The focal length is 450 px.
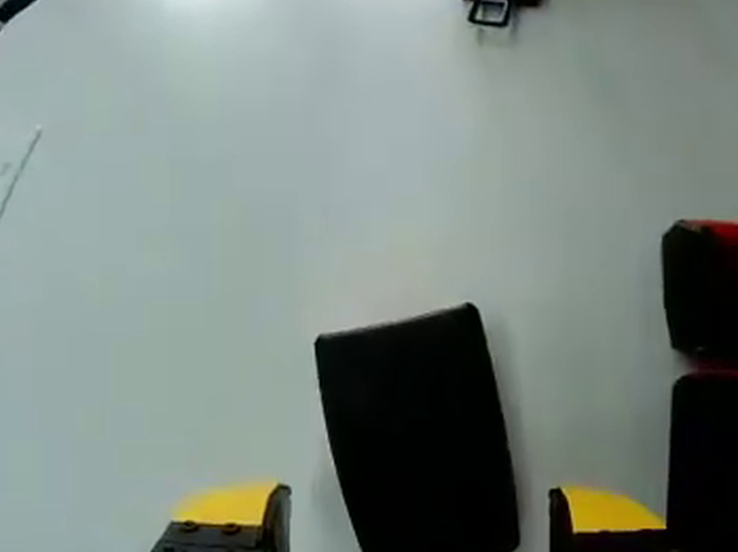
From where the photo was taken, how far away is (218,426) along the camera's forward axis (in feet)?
0.511

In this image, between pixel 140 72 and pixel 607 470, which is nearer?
pixel 607 470

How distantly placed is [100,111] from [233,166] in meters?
0.145

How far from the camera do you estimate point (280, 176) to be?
0.192 m

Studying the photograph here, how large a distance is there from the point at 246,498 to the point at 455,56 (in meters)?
0.205

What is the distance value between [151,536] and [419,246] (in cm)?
16.0

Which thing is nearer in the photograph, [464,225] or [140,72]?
[464,225]

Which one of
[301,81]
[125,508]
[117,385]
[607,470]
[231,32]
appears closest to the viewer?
[607,470]

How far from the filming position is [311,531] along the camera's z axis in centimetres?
13.5

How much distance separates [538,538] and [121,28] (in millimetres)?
436

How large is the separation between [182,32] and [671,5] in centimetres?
32.6

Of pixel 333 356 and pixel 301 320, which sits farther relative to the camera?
pixel 301 320

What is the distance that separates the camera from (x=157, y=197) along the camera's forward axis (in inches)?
8.07

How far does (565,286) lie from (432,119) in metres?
0.093

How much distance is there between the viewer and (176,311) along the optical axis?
0.583ft

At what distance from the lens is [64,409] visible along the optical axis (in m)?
0.173

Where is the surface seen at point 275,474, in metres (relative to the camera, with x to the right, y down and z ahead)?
(-0.034, 0.069, 0.145)

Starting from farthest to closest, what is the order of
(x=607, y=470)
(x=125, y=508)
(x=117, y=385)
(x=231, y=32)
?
1. (x=231, y=32)
2. (x=117, y=385)
3. (x=125, y=508)
4. (x=607, y=470)

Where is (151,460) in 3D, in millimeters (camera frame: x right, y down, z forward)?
(-90, 73, 156)

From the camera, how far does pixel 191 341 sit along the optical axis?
0.171m

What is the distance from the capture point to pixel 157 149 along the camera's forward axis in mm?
219

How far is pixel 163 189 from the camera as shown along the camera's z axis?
0.206 m

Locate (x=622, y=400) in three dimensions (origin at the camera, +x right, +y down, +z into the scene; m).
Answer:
(0.084, 0.043, 0.129)
